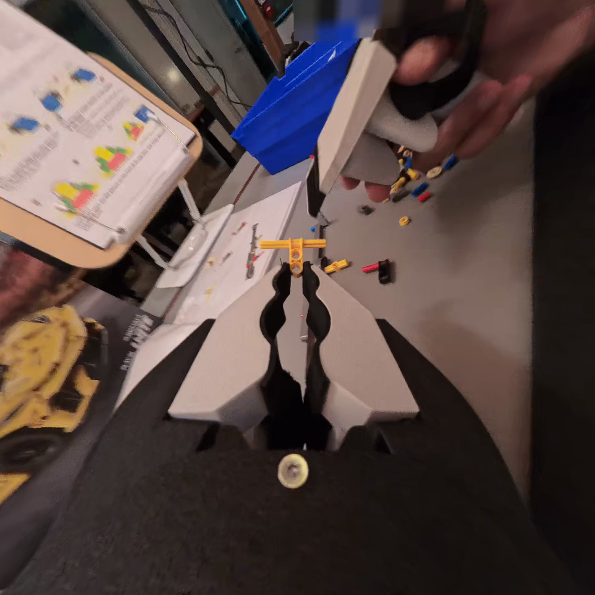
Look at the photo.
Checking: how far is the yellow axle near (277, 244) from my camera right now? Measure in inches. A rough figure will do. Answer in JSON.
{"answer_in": 6}
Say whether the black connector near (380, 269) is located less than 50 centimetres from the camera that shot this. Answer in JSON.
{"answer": true}
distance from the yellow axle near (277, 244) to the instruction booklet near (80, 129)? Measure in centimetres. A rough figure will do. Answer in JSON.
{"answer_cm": 49}
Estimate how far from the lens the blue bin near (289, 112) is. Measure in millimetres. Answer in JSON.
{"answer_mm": 388}
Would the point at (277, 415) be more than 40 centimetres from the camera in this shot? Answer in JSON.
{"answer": false}
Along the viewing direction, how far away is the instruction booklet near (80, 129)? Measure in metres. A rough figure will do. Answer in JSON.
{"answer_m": 0.40}
